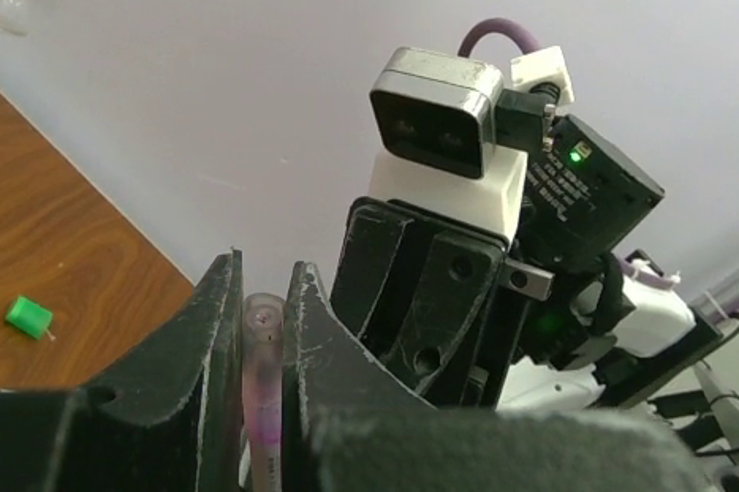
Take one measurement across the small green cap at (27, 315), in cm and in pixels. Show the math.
Physical span ≈ 3.1 cm
Opposite edges: (12, 307), (46, 327)
Span in the image = √((46 − 12)² + (327 − 307)²) = 39 px
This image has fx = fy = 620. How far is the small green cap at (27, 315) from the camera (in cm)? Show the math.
Depth = focal length × physical span / span in the image = 620 × 3.1 / 39 = 49.3 cm
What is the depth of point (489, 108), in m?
0.205
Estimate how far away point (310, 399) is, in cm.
7.5
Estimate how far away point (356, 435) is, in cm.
3.5
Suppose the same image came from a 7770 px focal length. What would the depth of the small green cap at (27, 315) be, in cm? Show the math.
Depth = focal length × physical span / span in the image = 7770 × 3.1 / 39 = 617.6 cm
